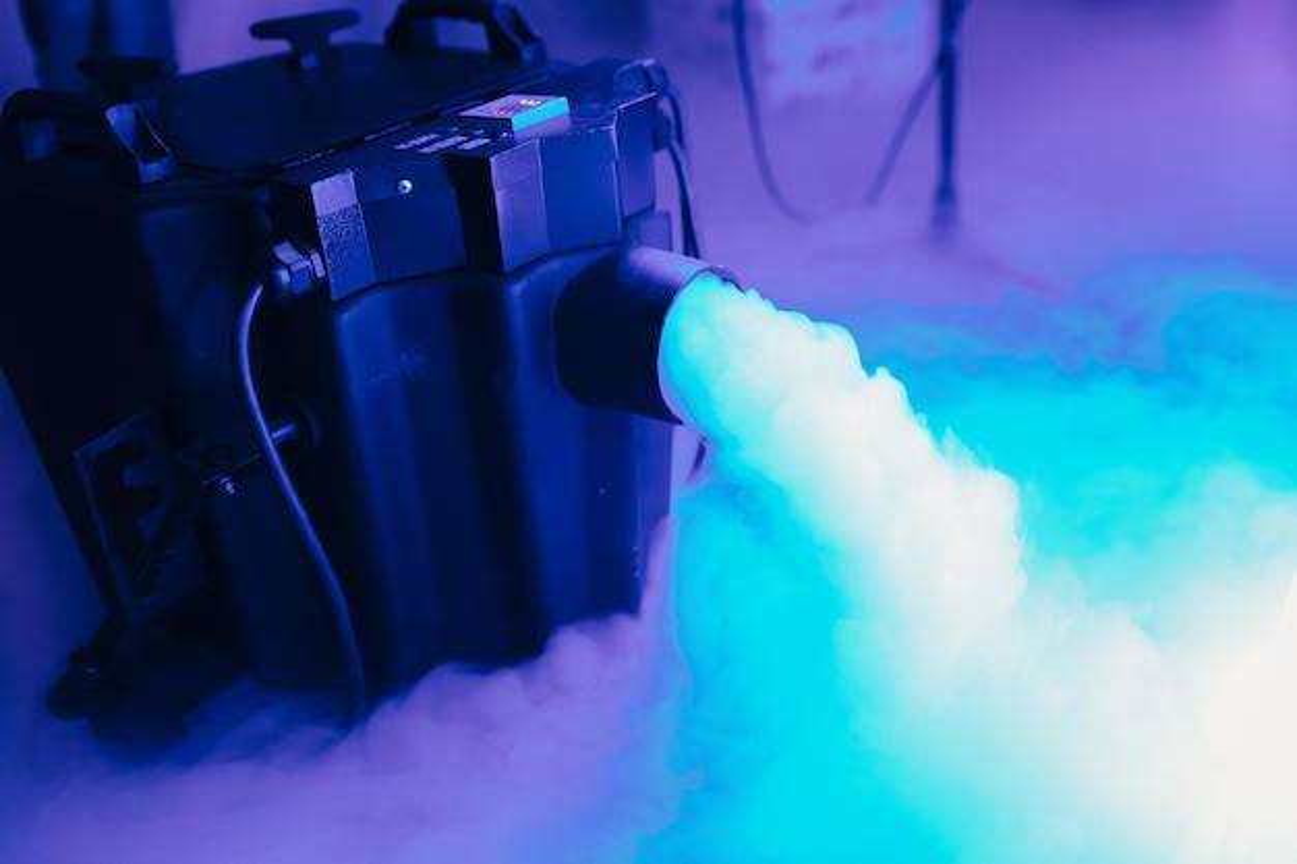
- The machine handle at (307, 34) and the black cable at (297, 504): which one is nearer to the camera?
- The black cable
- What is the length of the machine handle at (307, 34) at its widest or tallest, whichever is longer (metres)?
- 0.10 m
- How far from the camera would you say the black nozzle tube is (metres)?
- 1.41 m
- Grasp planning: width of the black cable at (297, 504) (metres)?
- 0.01 m
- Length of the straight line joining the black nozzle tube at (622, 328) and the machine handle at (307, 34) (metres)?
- 0.45 m
